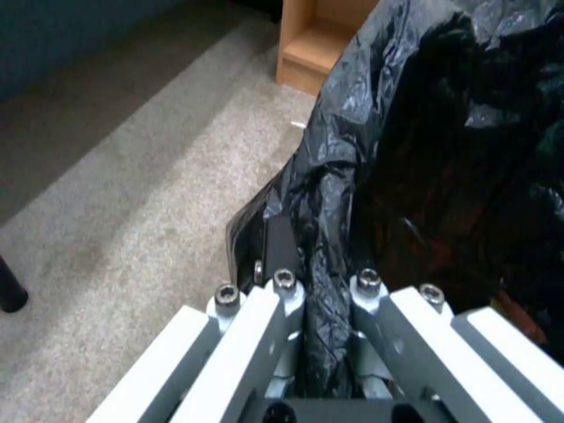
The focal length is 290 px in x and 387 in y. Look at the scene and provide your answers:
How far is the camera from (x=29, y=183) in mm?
475

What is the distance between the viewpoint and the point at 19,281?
380mm

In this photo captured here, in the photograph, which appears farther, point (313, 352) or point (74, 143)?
point (74, 143)

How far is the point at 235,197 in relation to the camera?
0.515 meters

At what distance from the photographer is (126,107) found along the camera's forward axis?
619mm

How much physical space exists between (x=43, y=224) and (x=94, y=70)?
1.253 feet

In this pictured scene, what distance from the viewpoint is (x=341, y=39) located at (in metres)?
0.811

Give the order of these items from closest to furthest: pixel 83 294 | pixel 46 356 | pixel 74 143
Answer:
pixel 46 356
pixel 83 294
pixel 74 143

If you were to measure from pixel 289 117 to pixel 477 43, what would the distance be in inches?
21.35

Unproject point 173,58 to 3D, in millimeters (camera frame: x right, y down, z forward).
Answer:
(-291, -307, 766)

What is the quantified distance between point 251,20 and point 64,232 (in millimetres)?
773

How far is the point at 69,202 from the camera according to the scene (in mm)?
462

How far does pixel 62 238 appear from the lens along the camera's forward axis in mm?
424

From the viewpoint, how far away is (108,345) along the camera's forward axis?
13.82 inches

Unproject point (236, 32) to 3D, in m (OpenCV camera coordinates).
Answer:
(-0.142, -0.423, 0.904)

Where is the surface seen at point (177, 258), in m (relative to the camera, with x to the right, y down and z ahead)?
(-0.157, 0.054, 0.431)

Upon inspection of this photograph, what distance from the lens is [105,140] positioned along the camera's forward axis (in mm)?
554

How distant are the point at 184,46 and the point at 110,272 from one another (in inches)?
22.83

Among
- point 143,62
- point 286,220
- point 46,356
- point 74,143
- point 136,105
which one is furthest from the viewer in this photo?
point 143,62

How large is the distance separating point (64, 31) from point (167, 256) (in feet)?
0.800

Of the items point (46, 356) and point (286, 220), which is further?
point (46, 356)

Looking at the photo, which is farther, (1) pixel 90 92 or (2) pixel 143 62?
(2) pixel 143 62

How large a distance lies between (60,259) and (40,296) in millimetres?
45
